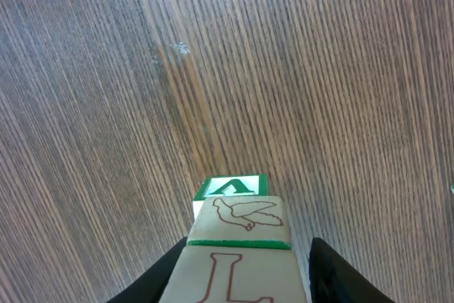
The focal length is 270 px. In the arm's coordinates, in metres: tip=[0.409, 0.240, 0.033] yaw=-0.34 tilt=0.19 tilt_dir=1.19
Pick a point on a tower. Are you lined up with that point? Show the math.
Tower: at (240, 252)
Where the gripper would land: (252, 200)
Offset right in the picture ~ -0.003 m
Offset up in the picture ~ 0.011 m (as if seen from straight overhead; perspective puts the point's pixel below the landing spot)
Picture right, in the arm's axes = (cos(yaw), sin(yaw)) = (cos(-0.34), sin(-0.34)) = (0.943, -0.333)
Picture up, in the arm's axes = (-sin(yaw), cos(yaw)) = (0.333, 0.943)
Move = offset right * picture right + offset up * picture up = -0.003 * (0.943, -0.333) + 0.011 * (0.333, 0.943) = (0.001, 0.011) m
New position = tip + move = (0.409, 0.240) + (0.001, 0.011) = (0.410, 0.251) m
Length of the move = sqrt(0.001**2 + 0.011**2) = 0.011 m
Lined up (within 0.02 m)? 0.011 < 0.02, so yes
